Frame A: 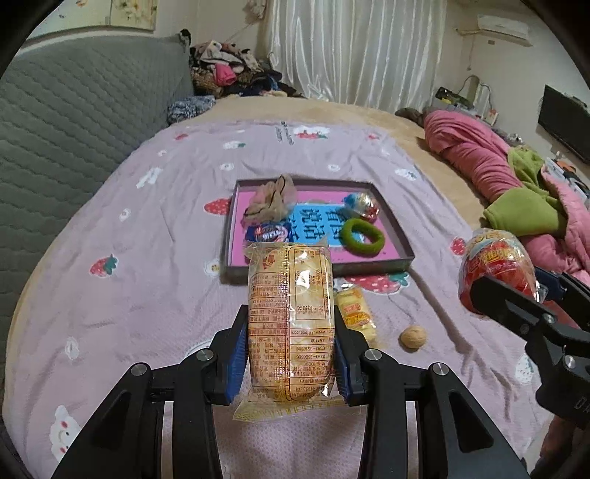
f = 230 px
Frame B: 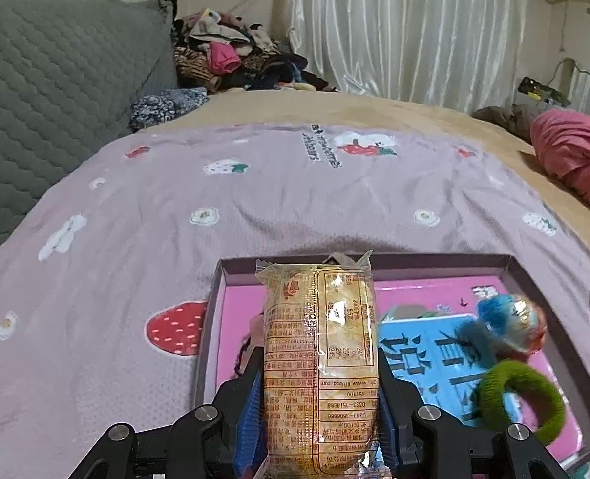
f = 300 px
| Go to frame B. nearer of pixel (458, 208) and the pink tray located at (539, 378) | The pink tray located at (539, 378) |
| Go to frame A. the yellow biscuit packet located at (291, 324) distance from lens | 95 mm |
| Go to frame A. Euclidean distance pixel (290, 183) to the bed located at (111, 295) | 362 mm |
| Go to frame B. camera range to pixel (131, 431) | 61 mm |
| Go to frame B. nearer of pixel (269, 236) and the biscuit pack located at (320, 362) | The biscuit pack located at (320, 362) |
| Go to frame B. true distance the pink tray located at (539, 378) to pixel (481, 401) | 58 mm |
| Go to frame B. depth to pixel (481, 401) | 162 mm |
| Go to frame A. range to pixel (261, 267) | 112 mm |
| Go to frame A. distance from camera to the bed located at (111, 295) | 264 mm |
